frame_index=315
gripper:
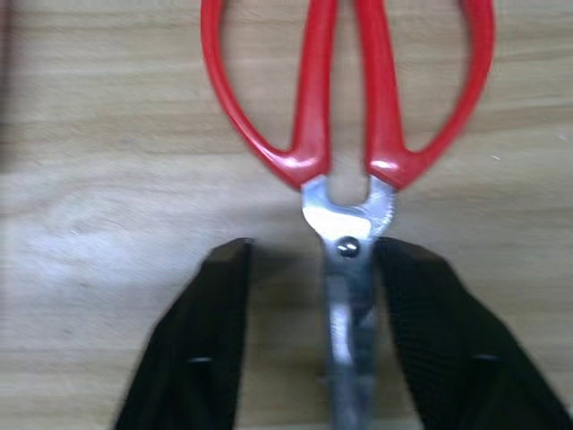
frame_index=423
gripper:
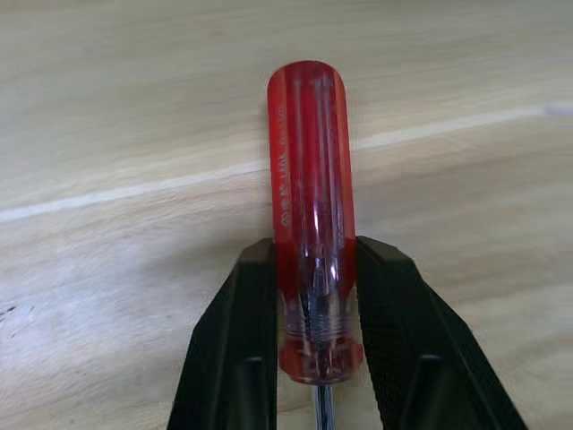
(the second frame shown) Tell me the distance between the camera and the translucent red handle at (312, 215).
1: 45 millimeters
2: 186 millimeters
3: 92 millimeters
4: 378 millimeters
3
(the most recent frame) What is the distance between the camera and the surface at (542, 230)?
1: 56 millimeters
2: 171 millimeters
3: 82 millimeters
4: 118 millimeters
4
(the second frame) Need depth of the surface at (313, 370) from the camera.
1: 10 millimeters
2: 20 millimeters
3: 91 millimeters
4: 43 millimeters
3
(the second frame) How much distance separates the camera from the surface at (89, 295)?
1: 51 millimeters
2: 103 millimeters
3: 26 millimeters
2
